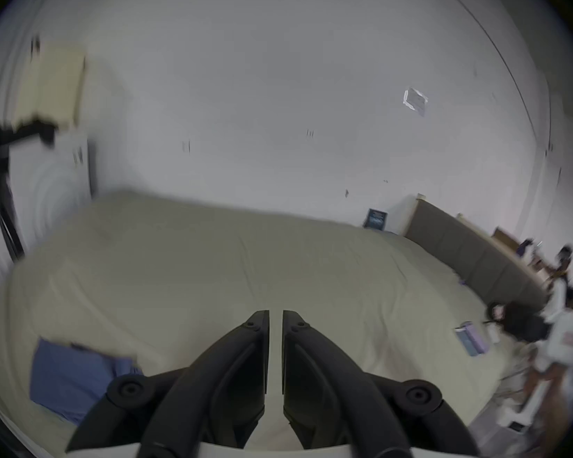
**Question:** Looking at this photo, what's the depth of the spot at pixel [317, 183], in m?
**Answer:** 1.109

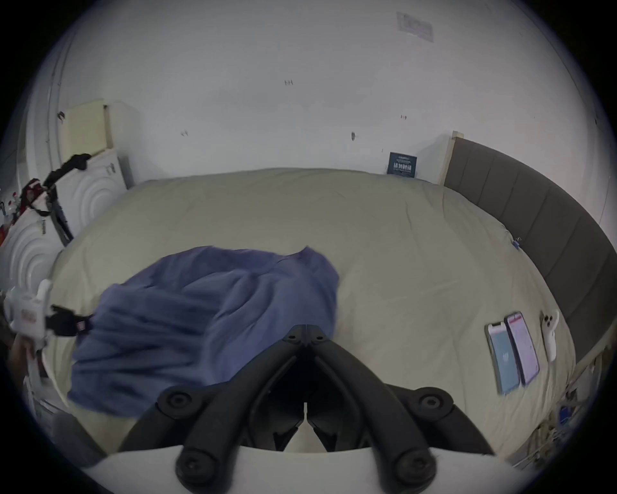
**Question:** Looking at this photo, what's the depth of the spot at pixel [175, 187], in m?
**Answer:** 0.707

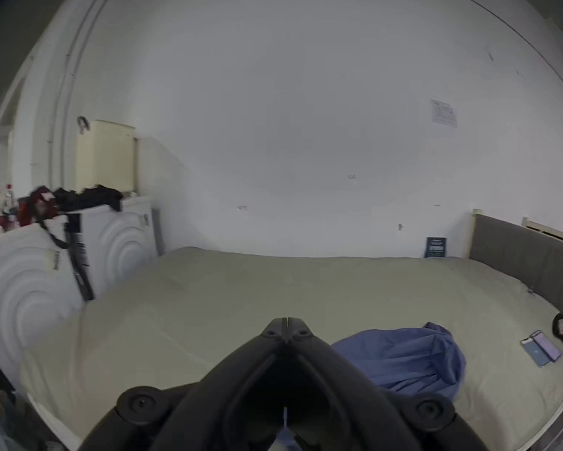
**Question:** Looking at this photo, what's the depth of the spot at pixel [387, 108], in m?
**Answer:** 1.021

